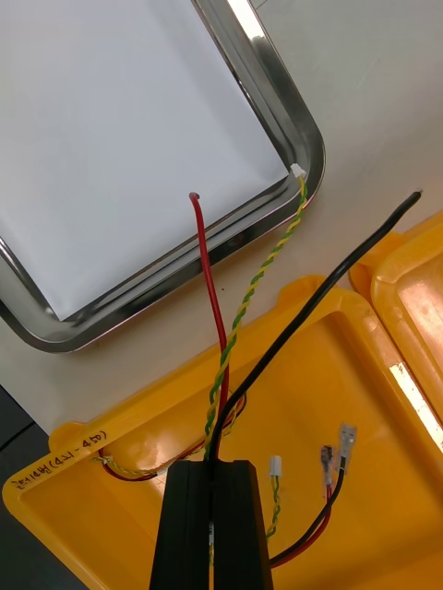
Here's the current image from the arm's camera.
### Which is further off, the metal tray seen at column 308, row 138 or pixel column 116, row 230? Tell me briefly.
Pixel column 116, row 230 sits farther back.

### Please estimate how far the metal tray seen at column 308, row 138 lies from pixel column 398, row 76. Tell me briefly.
About 8.2 centimeters apart.

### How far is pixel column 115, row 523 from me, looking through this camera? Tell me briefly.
That's 34.1 centimeters.

